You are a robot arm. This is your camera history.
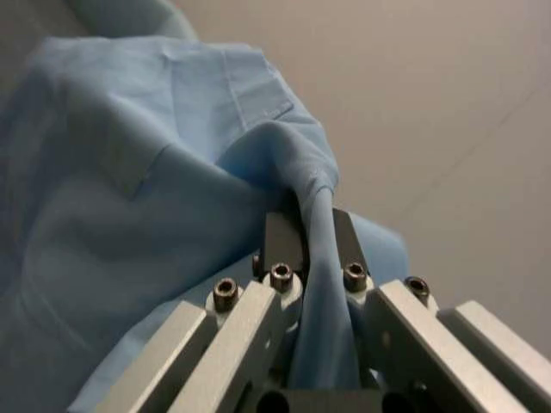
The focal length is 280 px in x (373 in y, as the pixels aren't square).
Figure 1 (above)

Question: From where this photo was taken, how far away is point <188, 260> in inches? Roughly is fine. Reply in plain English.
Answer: The scene depth at point <188, 260> is 6 in.

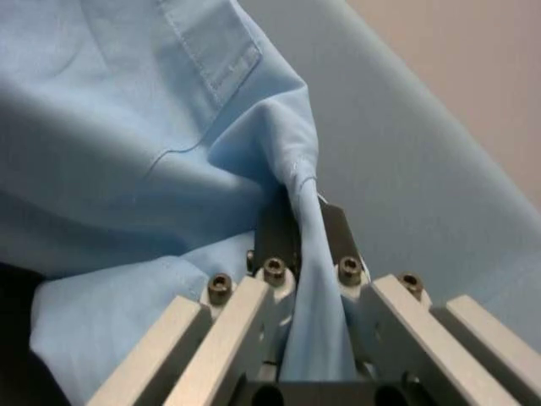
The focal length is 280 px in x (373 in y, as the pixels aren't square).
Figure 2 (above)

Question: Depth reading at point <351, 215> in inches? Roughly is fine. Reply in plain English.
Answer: The scene depth at point <351, 215> is 20 in.

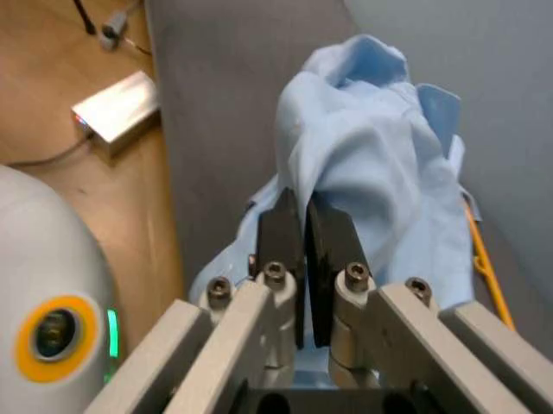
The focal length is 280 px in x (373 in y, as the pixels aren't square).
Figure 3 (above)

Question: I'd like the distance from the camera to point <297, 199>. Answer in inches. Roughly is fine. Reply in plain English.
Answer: The estimated depth of point <297, 199> from the camera is 5 in.

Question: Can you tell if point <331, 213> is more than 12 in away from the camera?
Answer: Nope

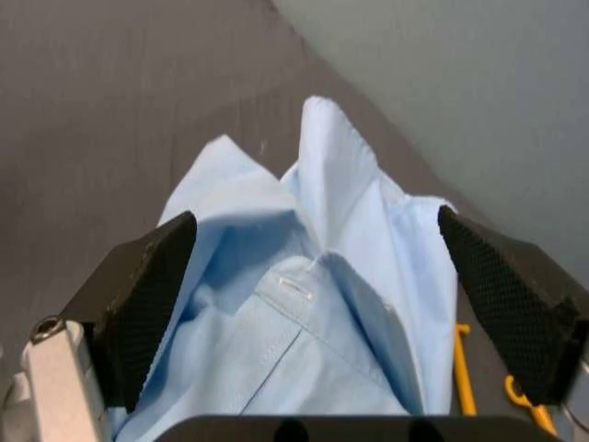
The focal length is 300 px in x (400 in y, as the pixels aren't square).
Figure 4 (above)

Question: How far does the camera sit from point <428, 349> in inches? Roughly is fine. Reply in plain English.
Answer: Seen from the camera, point <428, 349> lies at a depth of 10 in.

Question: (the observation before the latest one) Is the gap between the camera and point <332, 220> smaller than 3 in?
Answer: Nope

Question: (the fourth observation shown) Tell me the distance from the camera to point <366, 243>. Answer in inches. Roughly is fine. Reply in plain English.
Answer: Seen from the camera, point <366, 243> lies at a depth of 12 in.

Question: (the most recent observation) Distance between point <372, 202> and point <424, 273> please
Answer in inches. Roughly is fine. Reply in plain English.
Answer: The distance from point <372, 202> to point <424, 273> is 3 in.

